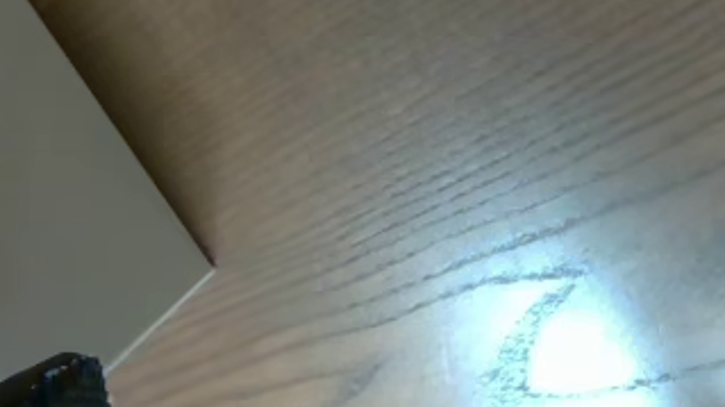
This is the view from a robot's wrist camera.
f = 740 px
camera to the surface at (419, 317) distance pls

28.7cm

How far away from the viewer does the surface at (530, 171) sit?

25.5cm

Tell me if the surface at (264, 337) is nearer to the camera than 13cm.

nope

